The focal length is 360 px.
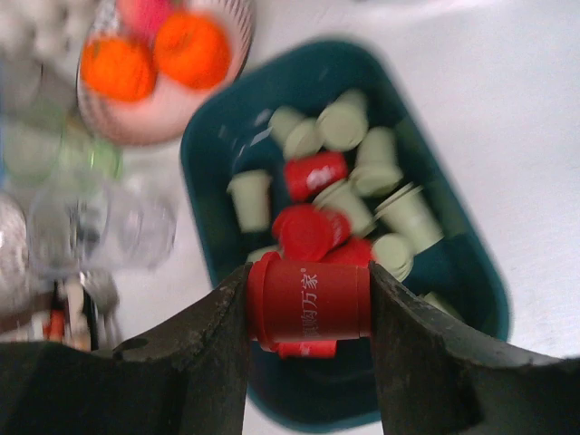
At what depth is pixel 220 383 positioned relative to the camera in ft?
0.281

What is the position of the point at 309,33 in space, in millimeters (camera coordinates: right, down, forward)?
(18, -174, 331)

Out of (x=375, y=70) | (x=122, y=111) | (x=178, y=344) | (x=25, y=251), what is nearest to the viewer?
(x=178, y=344)

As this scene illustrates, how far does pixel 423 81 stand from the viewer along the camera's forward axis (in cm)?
28.6

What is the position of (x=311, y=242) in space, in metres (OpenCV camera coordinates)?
(0.013, 0.015, 0.221)

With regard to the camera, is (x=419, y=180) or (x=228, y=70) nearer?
(x=419, y=180)

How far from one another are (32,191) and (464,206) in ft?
1.182

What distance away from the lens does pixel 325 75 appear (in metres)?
0.281

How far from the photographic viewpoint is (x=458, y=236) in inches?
8.48

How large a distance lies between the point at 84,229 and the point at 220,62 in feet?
0.630

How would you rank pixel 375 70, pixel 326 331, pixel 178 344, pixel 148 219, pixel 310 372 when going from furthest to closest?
pixel 148 219 → pixel 310 372 → pixel 375 70 → pixel 326 331 → pixel 178 344

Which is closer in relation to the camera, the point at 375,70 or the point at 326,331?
the point at 326,331

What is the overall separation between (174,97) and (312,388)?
30.0 centimetres

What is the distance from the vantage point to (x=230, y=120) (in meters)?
0.296

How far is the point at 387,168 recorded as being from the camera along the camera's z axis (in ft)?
0.809

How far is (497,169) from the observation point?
0.835 ft

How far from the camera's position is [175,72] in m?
0.308

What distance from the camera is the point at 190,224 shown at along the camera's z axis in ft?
1.094

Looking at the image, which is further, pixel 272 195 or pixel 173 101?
pixel 173 101

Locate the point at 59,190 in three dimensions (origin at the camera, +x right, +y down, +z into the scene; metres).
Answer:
(-0.203, -0.025, 0.309)

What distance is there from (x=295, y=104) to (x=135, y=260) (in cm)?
19.0

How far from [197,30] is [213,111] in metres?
0.082

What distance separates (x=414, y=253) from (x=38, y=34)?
17.55 inches
